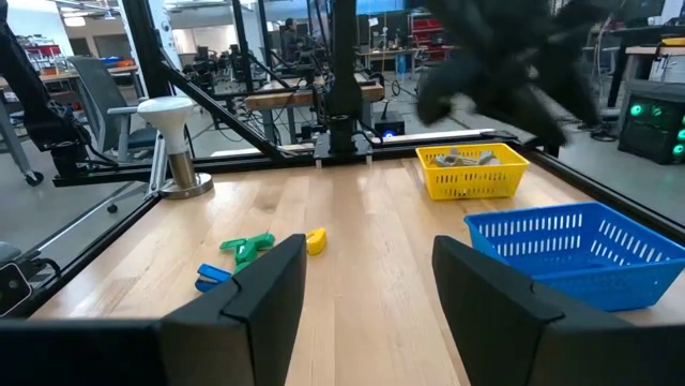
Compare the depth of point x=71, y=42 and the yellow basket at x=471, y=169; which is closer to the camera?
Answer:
It's the yellow basket at x=471, y=169.
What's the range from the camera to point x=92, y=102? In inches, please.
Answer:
Point x=92, y=102 sits about 71.1 inches away.
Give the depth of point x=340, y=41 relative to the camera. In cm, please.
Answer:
I'd say 63.3 centimetres.
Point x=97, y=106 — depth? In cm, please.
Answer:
180.8 centimetres or so.
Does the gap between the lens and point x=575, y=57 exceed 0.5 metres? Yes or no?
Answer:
No.
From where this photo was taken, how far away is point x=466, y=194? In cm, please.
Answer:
About 55.4 centimetres.
